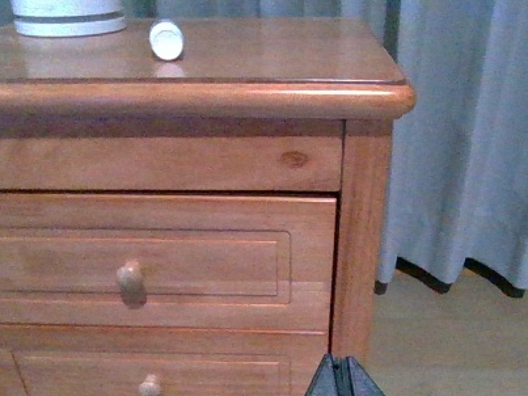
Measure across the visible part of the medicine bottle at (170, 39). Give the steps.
Actual span ≈ 3.1 cm
Endpoints: (148, 39), (184, 39)
Span in the image = 184 − 148 = 36 px
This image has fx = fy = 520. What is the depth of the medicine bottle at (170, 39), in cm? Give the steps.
Depth = focal length × actual span ÷ span in the image = 520 × 3.1 ÷ 36 = 44.8 cm
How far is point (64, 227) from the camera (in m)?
0.48
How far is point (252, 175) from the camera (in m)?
0.45
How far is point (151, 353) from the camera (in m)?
0.56
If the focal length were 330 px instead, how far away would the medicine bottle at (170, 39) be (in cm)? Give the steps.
Depth = focal length × actual span ÷ span in the image = 330 × 3.1 ÷ 36 = 28.4 cm
